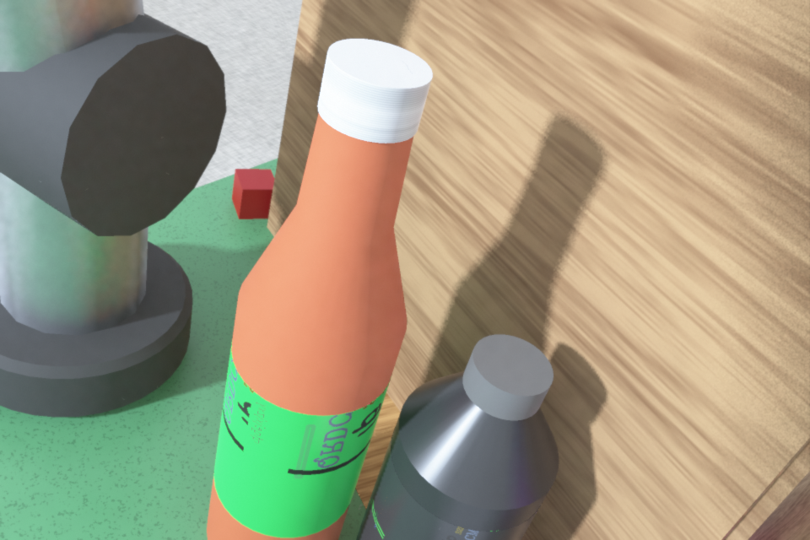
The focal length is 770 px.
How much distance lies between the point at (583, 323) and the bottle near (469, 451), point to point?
approx. 6.9 cm
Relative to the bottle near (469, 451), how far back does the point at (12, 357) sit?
approx. 7.7 cm
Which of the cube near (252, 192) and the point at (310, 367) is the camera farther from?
the cube near (252, 192)
